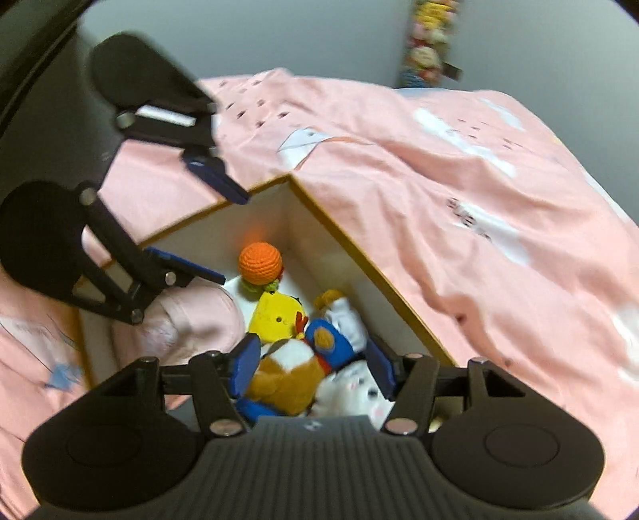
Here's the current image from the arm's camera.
Input: Camera-to-open box at pixel column 359, row 255 range? A rough figure will do. Write numbers in words.
Output: twenty centimetres
Input: Camera-wise, pixel column 434, row 49 or the pink bedspread at pixel column 459, row 191, which is closer?
Output: the pink bedspread at pixel column 459, row 191
Input: whether pixel column 396, row 458 is farther from the viewer than pixel column 271, row 405
Output: no
Input: Is pixel column 158, row 334 nearer the camera than pixel column 355, row 89 is?
Output: yes
Input: What's the straight distance from the open box at pixel column 359, row 255 over to the pink bedspread at pixel column 459, row 191? A rough figure will do. Write numbers in words.
Output: twenty-nine centimetres
Input: When you look at this picture and think about how far things are from the camera, which would you say is nearer, pixel column 336, row 110 or pixel column 314, row 286?
Output: pixel column 314, row 286
Input: What distance is there between pixel column 396, row 458 and pixel column 355, row 89? A rough figure will do. Write numbers in words.
Output: fifty-six centimetres
